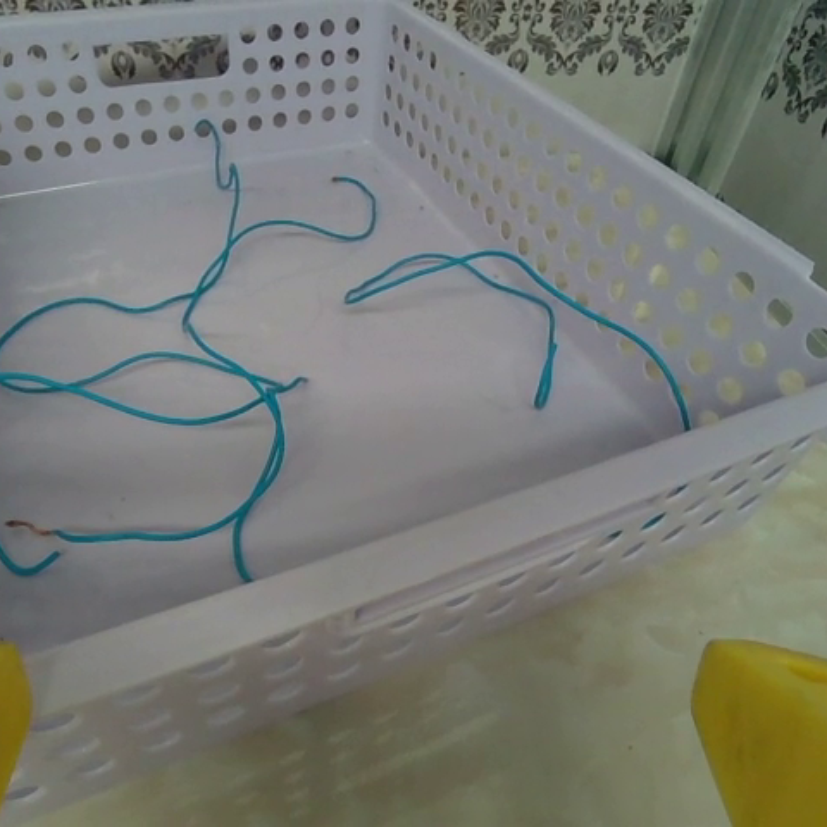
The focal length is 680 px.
Say whether the lilac basket seen at (498, 517) is left of the gripper. Write 1 for yes and 0 for no.
0
How far ahead, along the approach direction, is the lilac basket seen at (498, 517) from the gripper fingers? A rough figure will do.
3 centimeters
